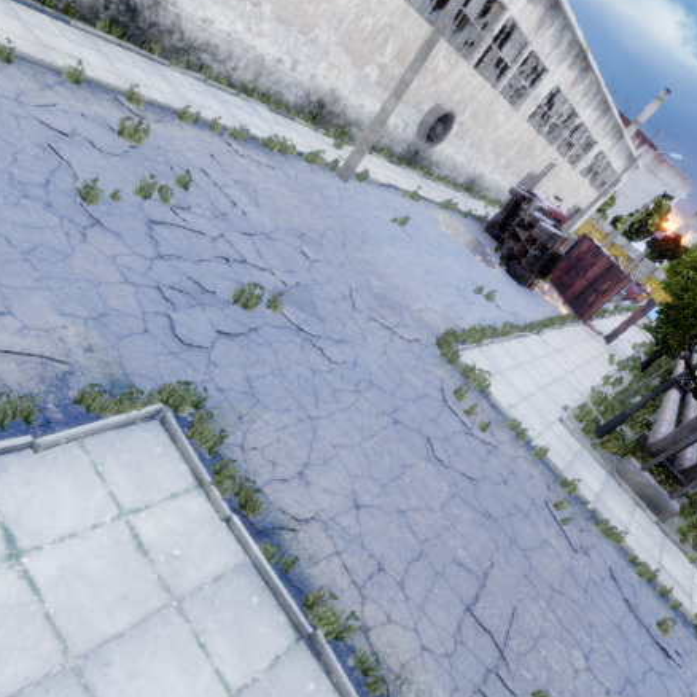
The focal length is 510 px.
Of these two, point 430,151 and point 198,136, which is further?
point 430,151

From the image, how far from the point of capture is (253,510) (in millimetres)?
5649

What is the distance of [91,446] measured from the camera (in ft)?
16.9

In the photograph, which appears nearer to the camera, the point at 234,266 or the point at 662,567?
the point at 234,266

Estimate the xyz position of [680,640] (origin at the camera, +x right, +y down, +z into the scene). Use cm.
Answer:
(655, 581, 978)

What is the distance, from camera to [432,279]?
17.4 m

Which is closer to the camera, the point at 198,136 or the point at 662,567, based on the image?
the point at 662,567

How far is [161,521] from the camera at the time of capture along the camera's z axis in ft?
16.4

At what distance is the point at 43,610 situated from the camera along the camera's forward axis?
12.4 feet

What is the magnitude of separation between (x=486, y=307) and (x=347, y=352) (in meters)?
10.3

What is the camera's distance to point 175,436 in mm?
5843

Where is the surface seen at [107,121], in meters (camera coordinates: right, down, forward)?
(-5.02, -4.62, 10.95)

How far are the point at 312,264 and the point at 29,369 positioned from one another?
761 centimetres

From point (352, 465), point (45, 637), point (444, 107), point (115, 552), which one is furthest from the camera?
point (444, 107)

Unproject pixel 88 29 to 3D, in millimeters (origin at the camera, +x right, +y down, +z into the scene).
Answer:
(-6835, -8217, 14083)

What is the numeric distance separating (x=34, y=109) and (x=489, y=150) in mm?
31224

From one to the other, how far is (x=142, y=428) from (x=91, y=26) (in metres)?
13.9

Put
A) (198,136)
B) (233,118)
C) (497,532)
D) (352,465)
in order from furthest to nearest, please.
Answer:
(233,118) > (198,136) > (497,532) > (352,465)

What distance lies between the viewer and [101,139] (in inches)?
402

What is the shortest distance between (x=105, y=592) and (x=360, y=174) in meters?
18.9

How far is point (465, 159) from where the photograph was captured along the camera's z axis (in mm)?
34566

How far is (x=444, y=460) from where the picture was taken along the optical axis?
30.7 ft

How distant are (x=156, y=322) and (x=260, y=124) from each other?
12.8m
